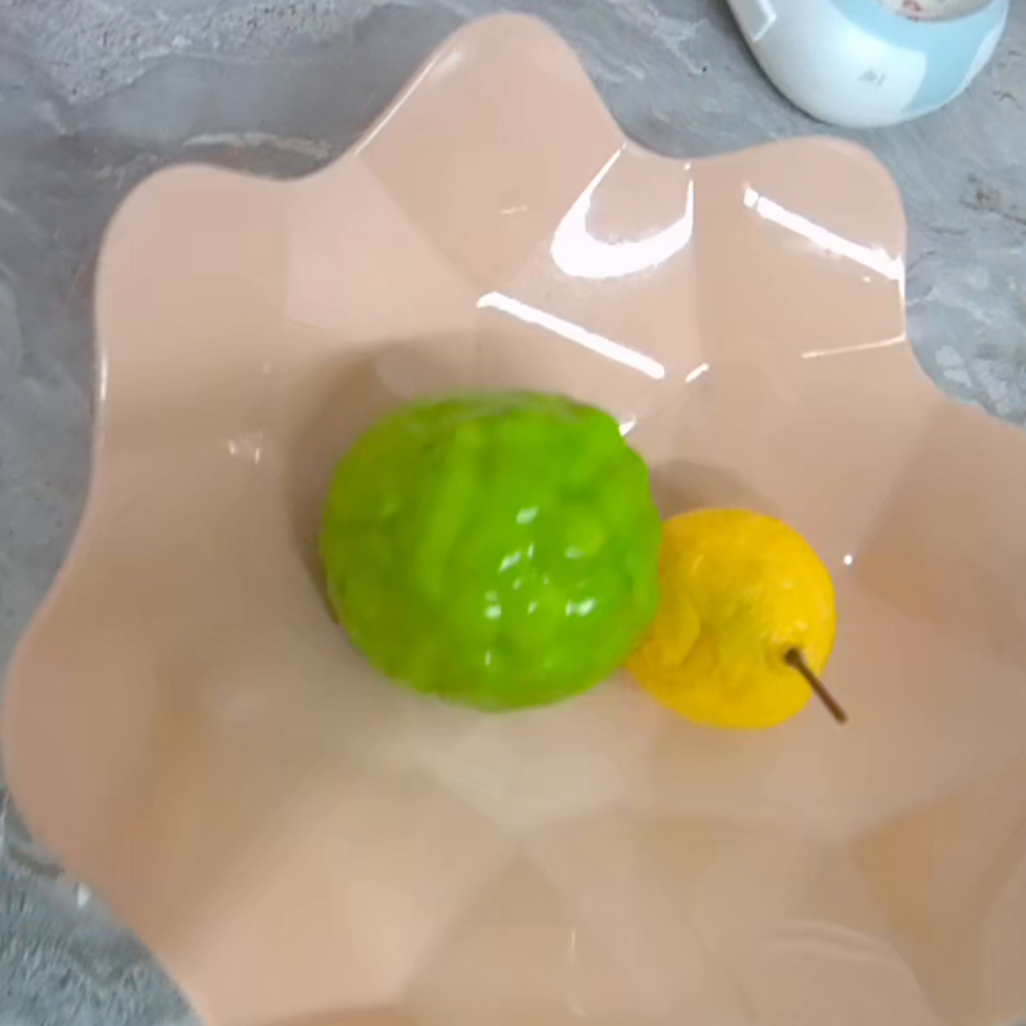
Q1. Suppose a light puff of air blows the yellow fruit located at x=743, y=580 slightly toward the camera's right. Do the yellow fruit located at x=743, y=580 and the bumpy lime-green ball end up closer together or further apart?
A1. further apart

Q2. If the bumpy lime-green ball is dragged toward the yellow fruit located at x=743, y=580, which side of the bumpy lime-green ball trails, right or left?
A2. left

